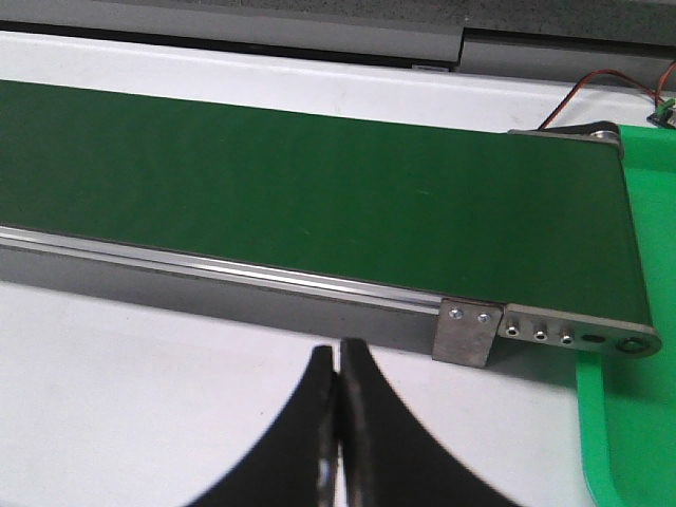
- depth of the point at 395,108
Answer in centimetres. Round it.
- 48 cm
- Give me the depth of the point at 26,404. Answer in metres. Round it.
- 0.34 m
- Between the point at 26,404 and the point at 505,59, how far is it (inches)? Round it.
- 19 in
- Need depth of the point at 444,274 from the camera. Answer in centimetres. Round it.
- 30 cm
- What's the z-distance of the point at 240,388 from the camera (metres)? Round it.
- 0.34 m
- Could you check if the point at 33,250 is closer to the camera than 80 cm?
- yep
